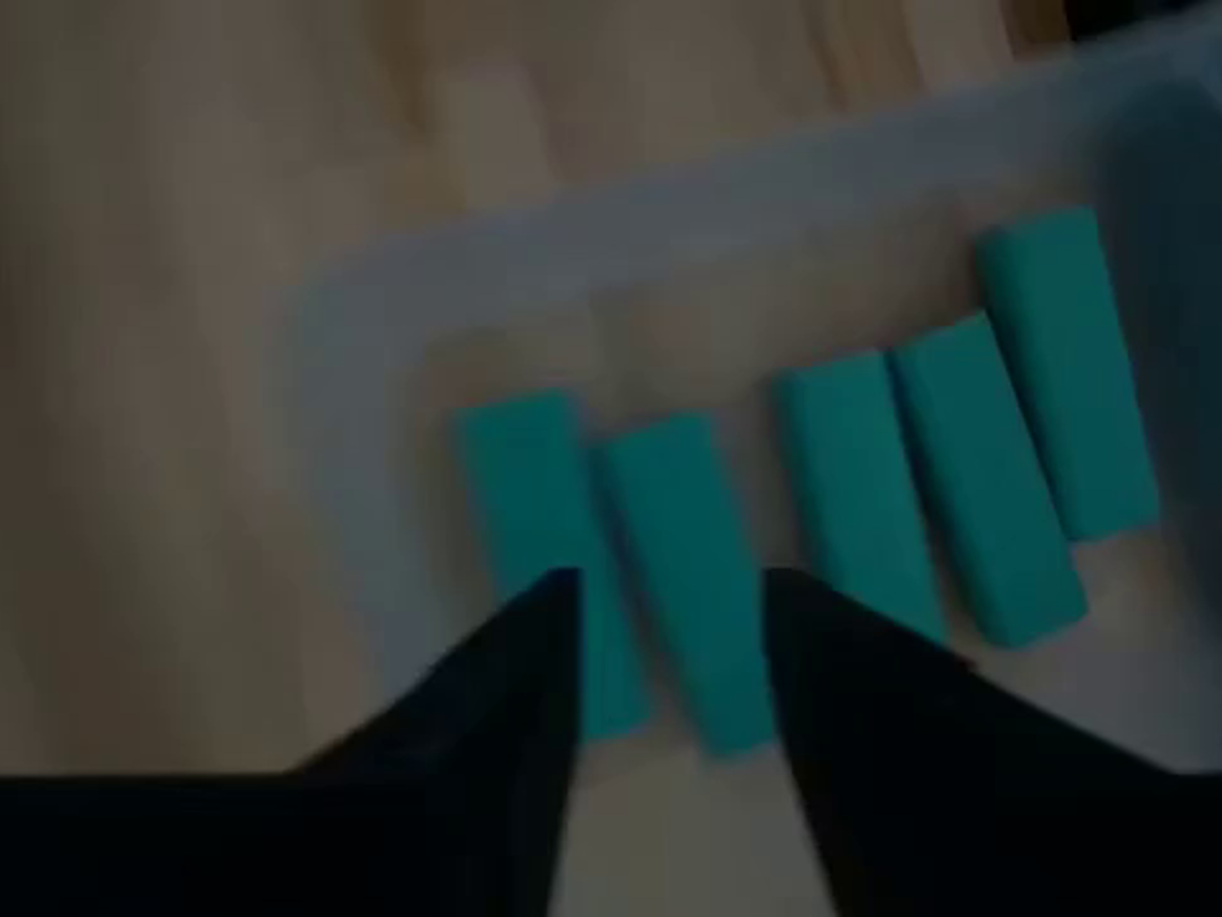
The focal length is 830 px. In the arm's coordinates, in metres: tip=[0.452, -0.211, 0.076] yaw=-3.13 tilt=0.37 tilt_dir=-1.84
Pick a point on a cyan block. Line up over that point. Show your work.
Cyan block: pixel (523, 454)
Going straight down, the gripper lands at: (615, 550)
Gap right in the image ≈ -0.019 m
Gap up in the image ≈ 0.019 m
Image right, in the arm's axes = (cos(yaw), sin(yaw)) = (cos(-3.13), sin(-3.13)) = (-1.000, -0.012)
Image up, in the arm's axes = (-sin(yaw), cos(yaw)) = (0.012, -1.000)
Move = gap right × image right + gap up × image up = -0.019 × (-1.000, -0.012) + 0.019 × (0.012, -1.000) = (0.019, -0.019) m
New position = tip + move = (0.452, -0.211) + (0.019, -0.019) = (0.471, -0.230) m
Distance to move = √(0.019² + (-0.019)²) = 0.027 m
Already lined up (within 0.02 m)? 0.027 ≥ 0.02, so no
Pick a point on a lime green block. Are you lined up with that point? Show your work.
Lime green block: pixel (963, 416)
Going straight down, the gripper lands at: (615, 550)
Gap right in the image ≈ 0.074 m
Gap up in the image ≈ 0.028 m
Image right, in the arm's axes = (cos(yaw), sin(yaw)) = (cos(-3.13), sin(-3.13)) = (-1.000, -0.012)
Image up, in the arm's axes = (-sin(yaw), cos(yaw)) = (0.012, -1.000)
Move = gap right × image right + gap up × image up = 0.074 × (-1.000, -0.012) + 0.028 × (0.012, -1.000) = (-0.074, -0.029) m
New position = tip + move = (0.452, -0.211) + (-0.074, -0.029) = (0.378, -0.240) m
Distance to move = √((-0.074)² + (-0.029)²) = 0.079 m
Lined up (within 0.02 m)? 0.079 ≥ 0.02, so no
